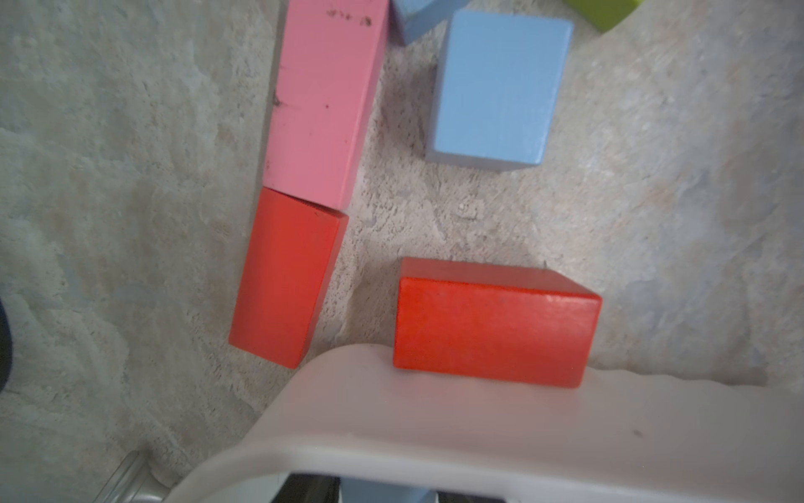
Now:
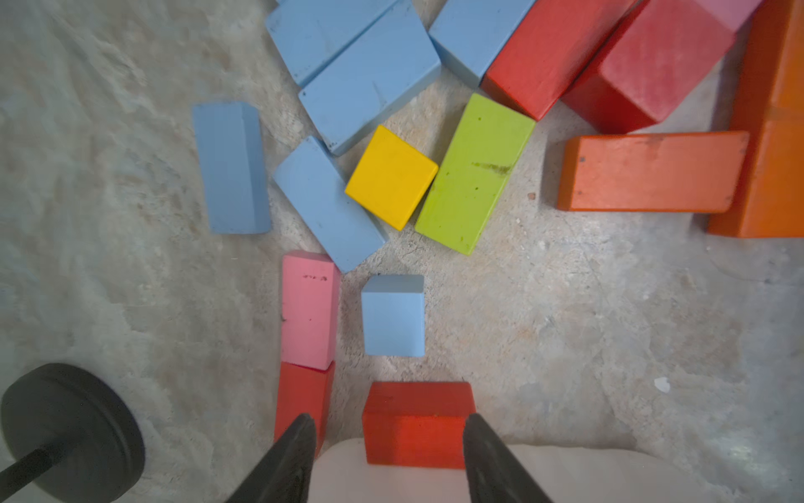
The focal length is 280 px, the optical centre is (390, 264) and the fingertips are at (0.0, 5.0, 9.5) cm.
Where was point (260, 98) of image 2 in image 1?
out of view
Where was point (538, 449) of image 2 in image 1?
[646, 377]
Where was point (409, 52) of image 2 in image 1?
out of view
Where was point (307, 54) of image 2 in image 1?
out of view
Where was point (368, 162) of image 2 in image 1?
out of view
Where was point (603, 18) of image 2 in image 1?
out of view
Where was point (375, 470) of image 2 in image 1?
[404, 380]
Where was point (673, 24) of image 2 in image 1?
out of view
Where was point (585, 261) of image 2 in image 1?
[788, 76]
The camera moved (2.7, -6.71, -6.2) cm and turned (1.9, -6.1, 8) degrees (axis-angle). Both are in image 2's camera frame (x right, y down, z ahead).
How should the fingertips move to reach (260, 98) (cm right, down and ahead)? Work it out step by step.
Same point in image 1: out of view, so can't triangulate
Depth ≈ 14.4 cm
Right of the camera ≈ -6.7 cm
Down from the camera ≈ -8.0 cm
Offset = (right, down, depth) − fingertips = (-6.7, -8.0, 14.4) − (0.0, 5.0, 9.5) = (-6.7, -13.0, 4.9) cm
Between the fingers? no
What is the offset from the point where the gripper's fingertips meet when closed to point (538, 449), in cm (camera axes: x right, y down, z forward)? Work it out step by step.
Same point in image 1: (646, 377)
Lens distortion: small
Without the rotation = (646, 377) rotated by (-1.9, 6.1, -8) degrees = (727, 358)
Disparity in x = 727 − 538 = 189 px
Pixels from centre = 727 − 390 = 337 px
Depth = (focal length × move right − pixels from centre × move ahead) ÷ disparity = (280 × 2.7 − 337 × (-6.2)) ÷ 189 = (756 − (-2089.4)) ÷ 189 = 2845.4 ÷ 189 = 15.1 cm
Right of the camera ≈ 8.0 cm
Down from the camera ≈ 9.3 cm
Offset = (right, down, depth) − fingertips = (8.0, 9.3, 15.1) − (0.0, 5.0, 9.5) = (8.0, 4.3, 5.6) cm
Between the fingers? no
